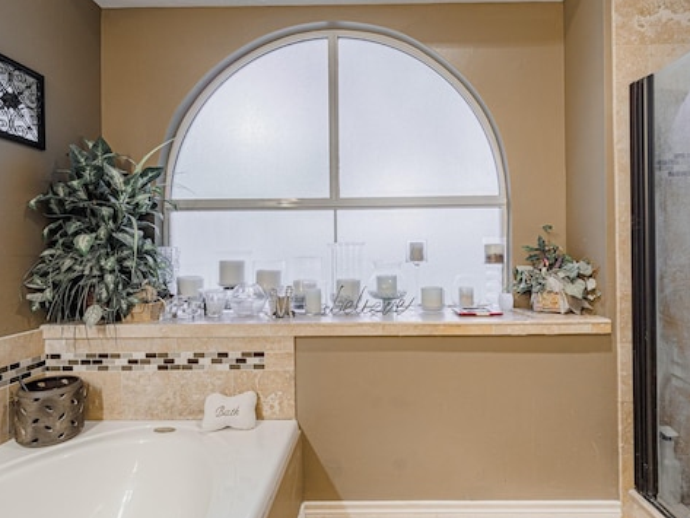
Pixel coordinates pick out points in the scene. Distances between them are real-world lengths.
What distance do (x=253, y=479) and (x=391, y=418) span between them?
678 mm

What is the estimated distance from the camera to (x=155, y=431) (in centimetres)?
176

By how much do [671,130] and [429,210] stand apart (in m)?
1.09

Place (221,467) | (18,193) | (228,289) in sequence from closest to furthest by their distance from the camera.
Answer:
(221,467) < (18,193) < (228,289)

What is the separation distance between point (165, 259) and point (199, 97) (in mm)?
909

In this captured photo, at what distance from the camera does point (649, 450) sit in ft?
5.58

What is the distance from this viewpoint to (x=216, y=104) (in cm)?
238

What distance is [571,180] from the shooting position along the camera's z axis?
2093mm

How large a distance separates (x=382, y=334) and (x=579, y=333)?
2.70 ft

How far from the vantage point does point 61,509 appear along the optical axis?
1523 millimetres

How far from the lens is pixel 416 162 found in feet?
7.54

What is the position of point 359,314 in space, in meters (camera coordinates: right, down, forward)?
(0.07, 0.26, 2.02)

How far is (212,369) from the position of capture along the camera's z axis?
1.87 m

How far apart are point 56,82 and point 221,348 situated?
1362 millimetres

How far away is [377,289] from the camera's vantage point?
6.81 feet

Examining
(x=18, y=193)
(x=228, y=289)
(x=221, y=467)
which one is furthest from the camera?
(x=228, y=289)

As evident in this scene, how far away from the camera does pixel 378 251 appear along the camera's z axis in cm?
233

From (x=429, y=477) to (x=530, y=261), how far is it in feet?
3.67

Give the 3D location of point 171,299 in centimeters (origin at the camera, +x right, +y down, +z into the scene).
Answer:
(-83, 20, 215)

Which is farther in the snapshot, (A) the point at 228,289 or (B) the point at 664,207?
(A) the point at 228,289

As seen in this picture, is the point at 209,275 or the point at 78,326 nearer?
the point at 78,326

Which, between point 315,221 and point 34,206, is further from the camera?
point 315,221

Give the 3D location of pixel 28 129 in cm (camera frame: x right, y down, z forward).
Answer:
(-125, -52, 179)
